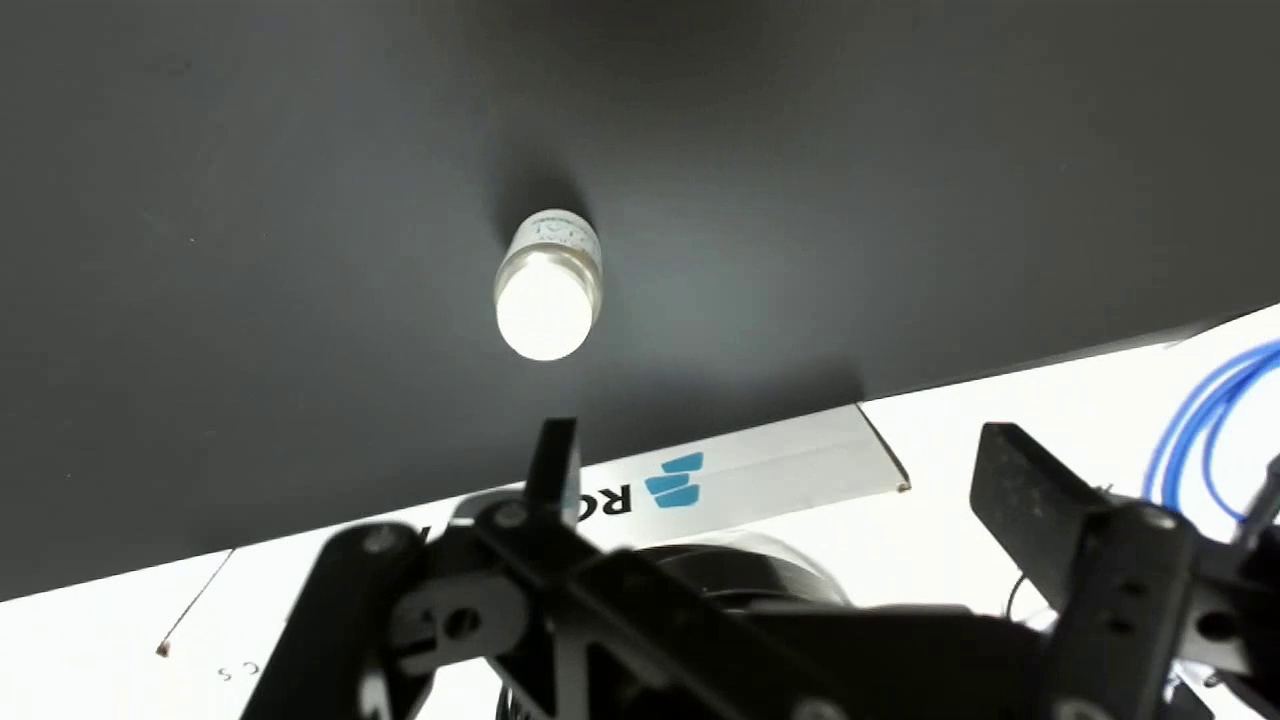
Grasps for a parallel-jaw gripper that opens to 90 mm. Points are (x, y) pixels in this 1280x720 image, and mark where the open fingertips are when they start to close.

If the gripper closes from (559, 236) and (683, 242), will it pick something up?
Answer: No

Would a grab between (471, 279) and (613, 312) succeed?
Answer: Yes

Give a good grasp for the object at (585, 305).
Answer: [[473, 278], [614, 304]]

